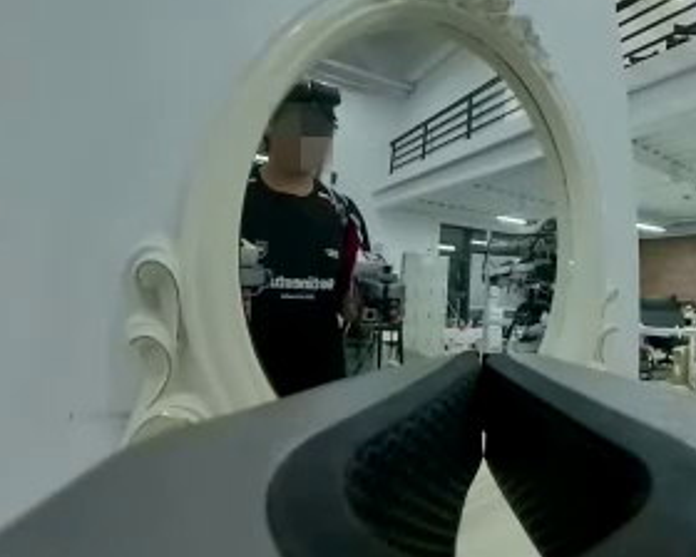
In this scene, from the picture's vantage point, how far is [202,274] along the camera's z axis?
1.092ft

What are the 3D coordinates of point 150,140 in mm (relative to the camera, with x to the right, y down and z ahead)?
(-185, -114, 330)

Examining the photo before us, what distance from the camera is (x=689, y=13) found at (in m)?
1.594

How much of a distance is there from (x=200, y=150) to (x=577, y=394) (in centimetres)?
34.8

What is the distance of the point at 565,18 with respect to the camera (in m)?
0.495

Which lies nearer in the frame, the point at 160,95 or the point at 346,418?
the point at 346,418

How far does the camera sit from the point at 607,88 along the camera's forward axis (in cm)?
54.6

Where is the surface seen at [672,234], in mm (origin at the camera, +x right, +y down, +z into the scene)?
(4842, -397, 4332)

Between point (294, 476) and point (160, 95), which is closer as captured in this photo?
point (294, 476)

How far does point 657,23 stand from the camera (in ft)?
6.085

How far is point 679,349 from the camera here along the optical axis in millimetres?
3675

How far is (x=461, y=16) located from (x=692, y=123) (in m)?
2.984

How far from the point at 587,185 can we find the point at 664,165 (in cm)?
372.7

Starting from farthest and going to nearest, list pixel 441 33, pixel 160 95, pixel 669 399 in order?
pixel 441 33, pixel 160 95, pixel 669 399

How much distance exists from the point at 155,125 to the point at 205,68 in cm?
7.3

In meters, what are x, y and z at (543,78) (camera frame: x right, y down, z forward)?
(0.272, -0.285, 0.436)

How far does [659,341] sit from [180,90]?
5796mm

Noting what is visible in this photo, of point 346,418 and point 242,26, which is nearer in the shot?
point 346,418

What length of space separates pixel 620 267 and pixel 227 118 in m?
0.621

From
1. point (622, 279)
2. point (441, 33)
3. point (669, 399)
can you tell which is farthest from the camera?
point (622, 279)

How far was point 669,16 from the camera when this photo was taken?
1.699 m

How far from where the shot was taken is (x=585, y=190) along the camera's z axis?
0.482m

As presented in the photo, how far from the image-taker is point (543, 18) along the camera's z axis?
0.468 meters
